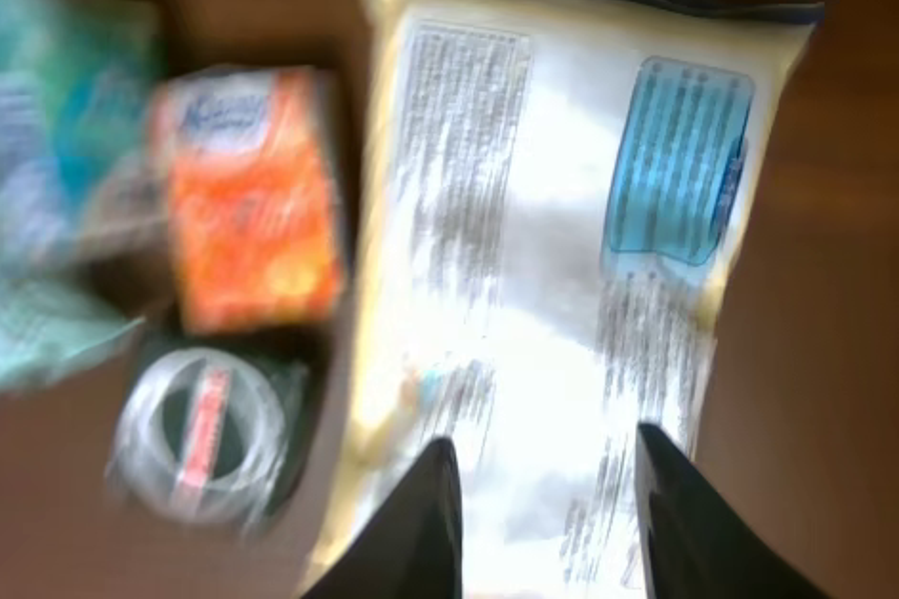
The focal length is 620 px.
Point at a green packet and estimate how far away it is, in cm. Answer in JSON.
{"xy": [44, 52], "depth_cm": 16.8}
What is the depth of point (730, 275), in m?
0.218
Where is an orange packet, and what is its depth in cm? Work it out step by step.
Pixel: (239, 121)
Edges: (230, 73), (267, 323)
Span in the image = sqrt((267 - 230)**2 + (323 - 73)**2) = 253 px
True span ~ 8.0 cm
Distance = focal length * true span / span in the image = 620 * 8.0 / 253 = 19.6 cm
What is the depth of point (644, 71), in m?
0.160
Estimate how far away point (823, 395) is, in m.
0.225
